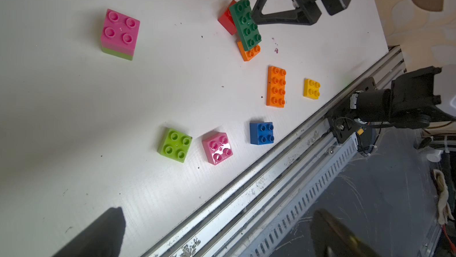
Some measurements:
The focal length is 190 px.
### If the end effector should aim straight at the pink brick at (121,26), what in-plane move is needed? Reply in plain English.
Lining the jaws up with the pink brick at (121,26) requires a translation of 10 cm to the left and 7 cm up.

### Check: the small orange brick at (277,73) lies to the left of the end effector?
no

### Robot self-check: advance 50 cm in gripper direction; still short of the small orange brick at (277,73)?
no

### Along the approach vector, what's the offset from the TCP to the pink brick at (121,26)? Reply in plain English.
The forward offset of the pink brick at (121,26) from the gripper's fingertips along the tool axis is 15 cm.

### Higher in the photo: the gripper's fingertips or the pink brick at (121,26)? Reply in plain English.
The pink brick at (121,26) is higher in the photo.

